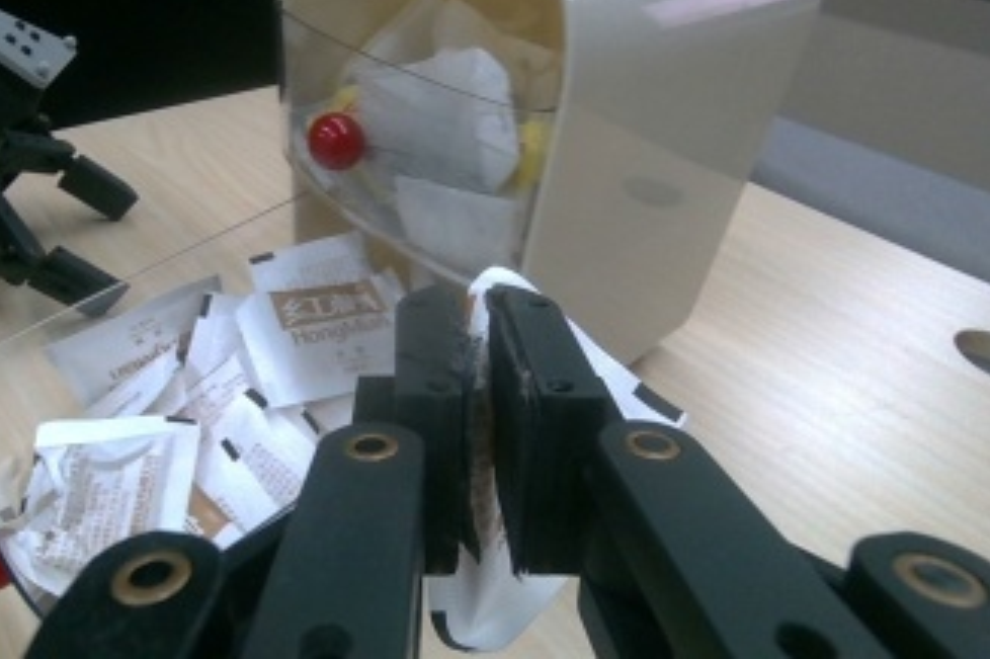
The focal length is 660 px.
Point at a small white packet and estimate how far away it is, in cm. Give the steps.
Location: (107, 493)
Opposite edges: (28, 494), (187, 517)
Apparent size = √((187 - 28)² + (517 - 494)²) = 161 px
Real size ≈ 4.7 cm
Depth = focal length · real size / apparent size = 660 · 4.7 / 161 = 19.3 cm
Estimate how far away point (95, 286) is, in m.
0.315
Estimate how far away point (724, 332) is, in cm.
35.9
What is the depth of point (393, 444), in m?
0.071
